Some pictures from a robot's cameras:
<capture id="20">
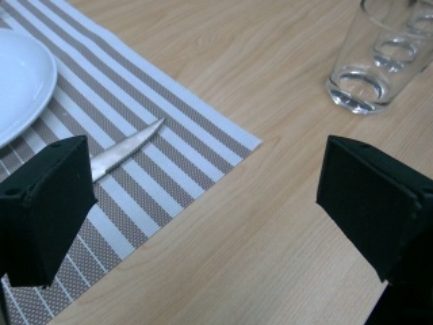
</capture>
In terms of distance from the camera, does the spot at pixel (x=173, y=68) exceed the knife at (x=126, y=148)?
yes

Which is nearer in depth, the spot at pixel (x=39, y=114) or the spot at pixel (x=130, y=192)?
spot at pixel (x=130, y=192)

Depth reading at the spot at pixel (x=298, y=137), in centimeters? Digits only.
27.3

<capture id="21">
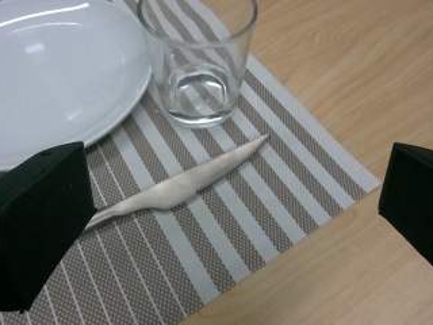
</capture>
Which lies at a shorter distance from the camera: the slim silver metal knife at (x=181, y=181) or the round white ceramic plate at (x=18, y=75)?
slim silver metal knife

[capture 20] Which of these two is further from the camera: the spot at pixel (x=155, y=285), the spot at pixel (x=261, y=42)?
spot at pixel (x=261, y=42)

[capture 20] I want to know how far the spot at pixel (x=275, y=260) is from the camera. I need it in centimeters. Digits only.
20.3

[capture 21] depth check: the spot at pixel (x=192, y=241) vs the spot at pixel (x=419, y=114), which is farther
spot at pixel (x=419, y=114)

